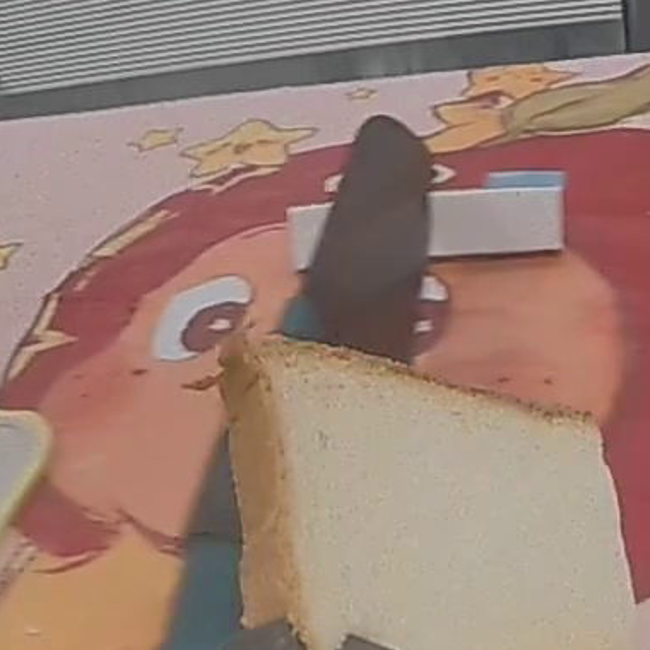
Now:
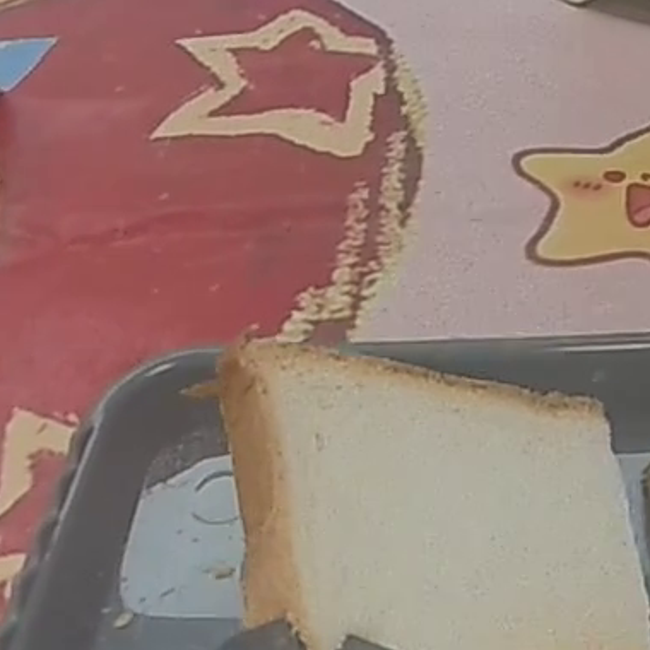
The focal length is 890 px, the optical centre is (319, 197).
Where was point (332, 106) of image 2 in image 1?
out of view
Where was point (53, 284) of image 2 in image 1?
out of view
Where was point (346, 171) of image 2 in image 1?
out of view
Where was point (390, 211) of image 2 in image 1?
out of view
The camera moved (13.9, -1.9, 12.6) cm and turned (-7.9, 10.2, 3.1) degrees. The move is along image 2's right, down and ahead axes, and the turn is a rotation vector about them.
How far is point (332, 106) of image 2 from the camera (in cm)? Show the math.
In image 1: out of view, so can't triangulate
Depth ≈ 24.6 cm
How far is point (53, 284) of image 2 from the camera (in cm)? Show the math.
In image 1: out of view, so can't triangulate
Depth ≈ 19.8 cm
